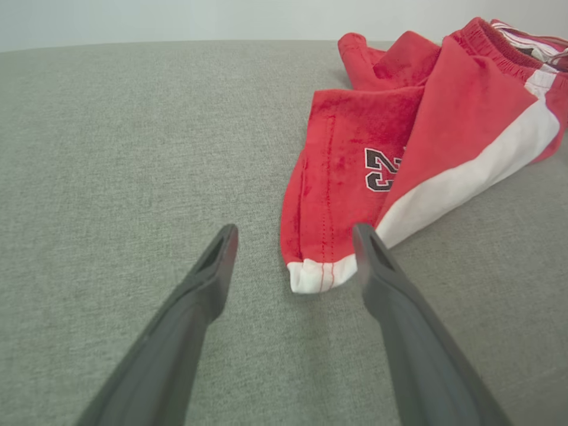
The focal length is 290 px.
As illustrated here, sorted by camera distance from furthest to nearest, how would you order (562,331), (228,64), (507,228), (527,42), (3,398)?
(527,42)
(228,64)
(507,228)
(562,331)
(3,398)

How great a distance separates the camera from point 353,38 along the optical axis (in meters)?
0.265

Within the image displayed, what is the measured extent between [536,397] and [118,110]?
1.051 ft

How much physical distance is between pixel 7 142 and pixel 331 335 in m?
0.248

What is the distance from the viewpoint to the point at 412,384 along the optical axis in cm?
6.0

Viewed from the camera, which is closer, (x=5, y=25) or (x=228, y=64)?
(x=228, y=64)

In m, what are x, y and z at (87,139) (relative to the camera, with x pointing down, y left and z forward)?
(-0.051, 0.137, 0.200)

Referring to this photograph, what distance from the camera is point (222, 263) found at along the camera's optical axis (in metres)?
0.088

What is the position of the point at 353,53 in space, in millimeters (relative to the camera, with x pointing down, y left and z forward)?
(-146, -64, 262)

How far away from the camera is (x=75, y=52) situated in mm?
309

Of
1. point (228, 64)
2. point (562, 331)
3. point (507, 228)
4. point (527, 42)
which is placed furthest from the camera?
point (527, 42)

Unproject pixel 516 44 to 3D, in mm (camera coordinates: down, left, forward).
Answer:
(-268, -367, 431)

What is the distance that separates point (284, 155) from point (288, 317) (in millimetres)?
112

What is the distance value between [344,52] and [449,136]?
0.462ft

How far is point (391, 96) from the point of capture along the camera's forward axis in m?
0.200

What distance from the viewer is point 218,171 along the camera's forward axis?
188 millimetres

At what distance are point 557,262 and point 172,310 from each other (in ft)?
0.736

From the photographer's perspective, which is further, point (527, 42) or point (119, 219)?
point (527, 42)

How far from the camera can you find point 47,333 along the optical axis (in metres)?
0.124

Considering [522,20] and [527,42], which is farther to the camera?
[522,20]

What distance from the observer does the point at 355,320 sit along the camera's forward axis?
0.139 metres

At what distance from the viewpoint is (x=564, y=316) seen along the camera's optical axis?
5.88 inches

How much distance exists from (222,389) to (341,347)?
0.185 ft
